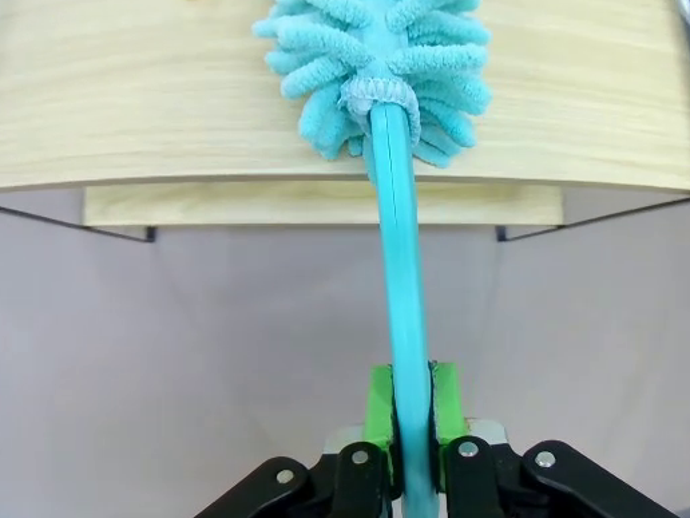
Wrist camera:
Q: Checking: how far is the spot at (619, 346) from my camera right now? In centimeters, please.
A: Roughly 53.0 cm.
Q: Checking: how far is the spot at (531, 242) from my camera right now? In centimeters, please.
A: Roughly 53.2 cm.
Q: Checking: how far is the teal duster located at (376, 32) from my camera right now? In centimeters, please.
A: Roughly 12.9 cm.
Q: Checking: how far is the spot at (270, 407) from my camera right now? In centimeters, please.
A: Roughly 52.0 cm.
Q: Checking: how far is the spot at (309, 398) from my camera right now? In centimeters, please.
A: Roughly 52.1 cm.
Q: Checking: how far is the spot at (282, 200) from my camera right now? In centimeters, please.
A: Roughly 36.7 cm.
